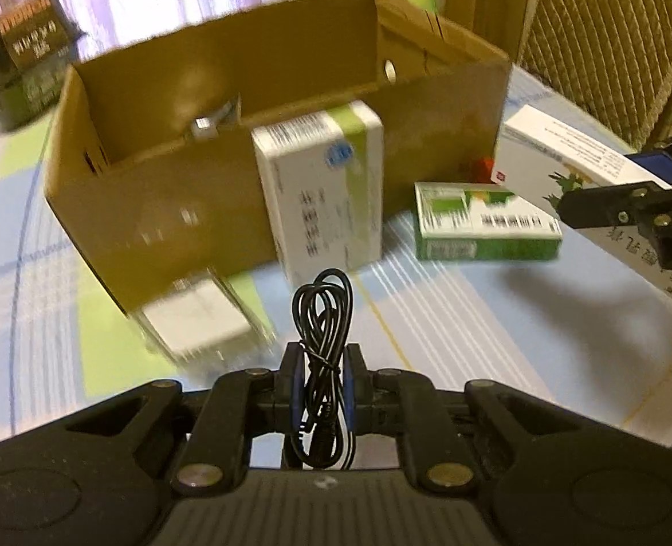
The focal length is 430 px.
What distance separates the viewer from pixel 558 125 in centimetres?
18.0

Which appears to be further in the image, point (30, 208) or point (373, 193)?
point (30, 208)

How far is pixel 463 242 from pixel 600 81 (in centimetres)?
77.0

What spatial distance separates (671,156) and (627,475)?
0.17 metres

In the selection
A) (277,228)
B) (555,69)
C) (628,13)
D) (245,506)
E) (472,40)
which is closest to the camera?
(245,506)

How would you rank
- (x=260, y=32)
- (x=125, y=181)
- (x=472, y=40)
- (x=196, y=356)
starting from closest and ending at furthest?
(x=125, y=181), (x=196, y=356), (x=472, y=40), (x=260, y=32)

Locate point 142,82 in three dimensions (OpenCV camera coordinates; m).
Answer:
(-0.188, -0.184, 0.356)

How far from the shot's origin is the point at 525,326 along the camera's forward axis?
0.28 metres

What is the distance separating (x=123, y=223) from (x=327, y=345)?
0.16 metres

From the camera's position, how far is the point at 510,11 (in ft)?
2.93

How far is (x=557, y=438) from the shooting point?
0.216ft

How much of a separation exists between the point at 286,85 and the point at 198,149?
256 millimetres

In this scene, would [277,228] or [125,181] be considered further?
[277,228]

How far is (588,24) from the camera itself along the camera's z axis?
0.70 metres

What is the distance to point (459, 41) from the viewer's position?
312mm

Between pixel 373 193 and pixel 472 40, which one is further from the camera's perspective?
pixel 472 40

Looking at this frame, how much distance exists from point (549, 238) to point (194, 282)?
25.9cm

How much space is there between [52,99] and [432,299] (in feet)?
1.99

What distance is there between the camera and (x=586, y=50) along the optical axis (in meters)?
0.74

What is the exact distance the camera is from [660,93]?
60.9 cm

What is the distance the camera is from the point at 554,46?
0.81m

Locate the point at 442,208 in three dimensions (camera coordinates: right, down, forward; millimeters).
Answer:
(80, -48, 313)

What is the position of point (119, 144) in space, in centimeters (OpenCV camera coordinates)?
(-22.7, -13.2, 39.2)
